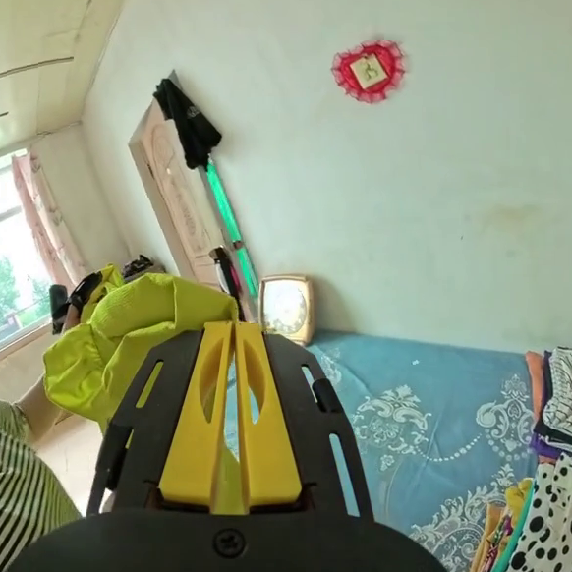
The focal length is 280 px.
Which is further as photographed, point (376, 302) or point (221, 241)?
point (221, 241)

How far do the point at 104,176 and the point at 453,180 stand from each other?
3316 millimetres

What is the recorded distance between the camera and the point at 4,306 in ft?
6.877

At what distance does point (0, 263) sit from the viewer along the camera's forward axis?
6.766ft

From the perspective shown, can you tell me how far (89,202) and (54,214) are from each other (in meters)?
0.447

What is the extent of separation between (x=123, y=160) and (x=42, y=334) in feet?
7.215

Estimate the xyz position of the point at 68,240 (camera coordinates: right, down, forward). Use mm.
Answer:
(-2357, -608, 2433)

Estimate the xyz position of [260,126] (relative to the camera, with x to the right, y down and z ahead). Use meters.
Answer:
(-0.089, -0.759, 1.214)

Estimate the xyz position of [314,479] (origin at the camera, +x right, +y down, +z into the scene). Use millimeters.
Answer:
(9, 46, 57)

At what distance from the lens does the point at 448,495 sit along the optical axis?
1.531 feet

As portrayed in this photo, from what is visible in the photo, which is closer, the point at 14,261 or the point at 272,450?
the point at 272,450

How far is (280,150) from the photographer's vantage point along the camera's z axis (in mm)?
1210

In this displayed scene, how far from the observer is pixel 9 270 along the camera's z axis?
213.7cm

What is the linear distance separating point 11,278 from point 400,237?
3.716 m

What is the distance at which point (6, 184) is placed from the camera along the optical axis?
2089 millimetres

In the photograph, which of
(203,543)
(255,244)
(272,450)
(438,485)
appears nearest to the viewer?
(203,543)

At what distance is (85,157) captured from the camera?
2635mm

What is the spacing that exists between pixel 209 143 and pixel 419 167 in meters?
1.071

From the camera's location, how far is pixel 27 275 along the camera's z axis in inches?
89.64

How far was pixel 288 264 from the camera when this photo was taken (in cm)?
145.0

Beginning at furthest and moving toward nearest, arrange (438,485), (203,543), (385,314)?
(385,314) → (438,485) → (203,543)

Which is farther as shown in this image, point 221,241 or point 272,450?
point 221,241

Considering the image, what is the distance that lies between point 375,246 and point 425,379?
20.90 inches
